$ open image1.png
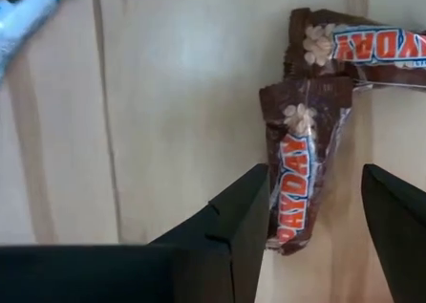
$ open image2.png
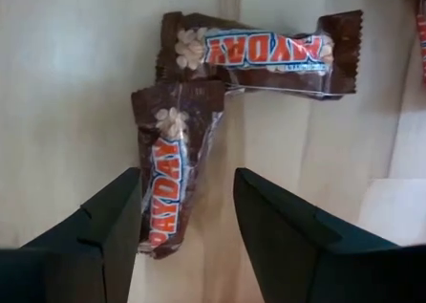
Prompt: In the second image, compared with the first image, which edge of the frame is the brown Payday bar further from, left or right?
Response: right

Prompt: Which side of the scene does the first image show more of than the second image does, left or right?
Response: left

